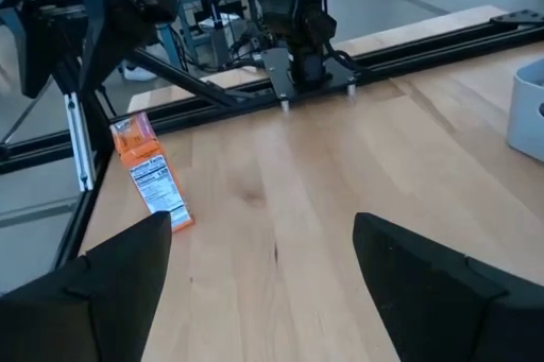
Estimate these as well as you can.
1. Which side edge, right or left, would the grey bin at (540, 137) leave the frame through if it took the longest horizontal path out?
left
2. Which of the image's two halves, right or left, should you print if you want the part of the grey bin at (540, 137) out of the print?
left
